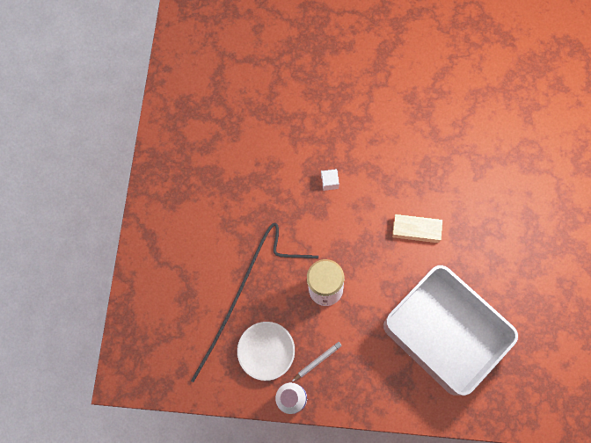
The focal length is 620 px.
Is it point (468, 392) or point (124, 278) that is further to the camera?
point (124, 278)

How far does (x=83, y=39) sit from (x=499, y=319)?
1688 mm

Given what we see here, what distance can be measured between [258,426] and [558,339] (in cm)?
90.1

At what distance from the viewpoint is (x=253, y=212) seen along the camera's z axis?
4.099 ft

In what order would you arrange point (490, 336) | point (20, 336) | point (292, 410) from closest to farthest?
point (292, 410) < point (490, 336) < point (20, 336)

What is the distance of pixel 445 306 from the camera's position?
1.172m

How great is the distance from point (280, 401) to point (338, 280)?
0.748 ft

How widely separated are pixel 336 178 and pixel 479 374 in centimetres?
45.3

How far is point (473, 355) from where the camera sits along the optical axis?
3.754 ft

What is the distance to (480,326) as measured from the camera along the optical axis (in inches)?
45.60

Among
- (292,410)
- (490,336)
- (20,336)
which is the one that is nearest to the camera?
(292,410)

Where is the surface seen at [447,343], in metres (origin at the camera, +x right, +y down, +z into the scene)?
(0.284, 0.228, 1.153)

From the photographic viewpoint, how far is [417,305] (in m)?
1.176

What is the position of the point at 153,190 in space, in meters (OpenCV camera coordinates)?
(-0.294, -0.065, 1.275)

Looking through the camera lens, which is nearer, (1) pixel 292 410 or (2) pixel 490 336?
(1) pixel 292 410

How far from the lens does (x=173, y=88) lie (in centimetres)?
133.9

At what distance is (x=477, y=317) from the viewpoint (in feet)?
3.816

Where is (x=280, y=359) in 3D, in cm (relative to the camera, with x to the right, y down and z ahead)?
(-2.9, 26.1, 116.0)

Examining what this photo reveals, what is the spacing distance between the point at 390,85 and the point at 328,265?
0.454 m

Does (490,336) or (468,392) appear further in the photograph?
(490,336)

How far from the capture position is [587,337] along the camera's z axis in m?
1.145

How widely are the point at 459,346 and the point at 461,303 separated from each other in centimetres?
8.1

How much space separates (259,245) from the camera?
1.222 meters
